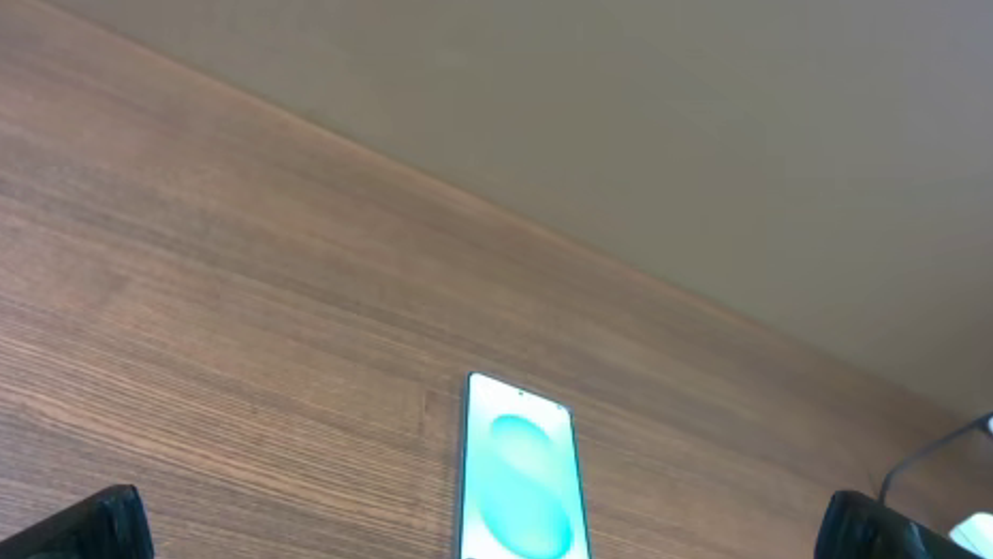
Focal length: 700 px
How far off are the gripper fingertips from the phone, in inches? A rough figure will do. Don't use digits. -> nine inches
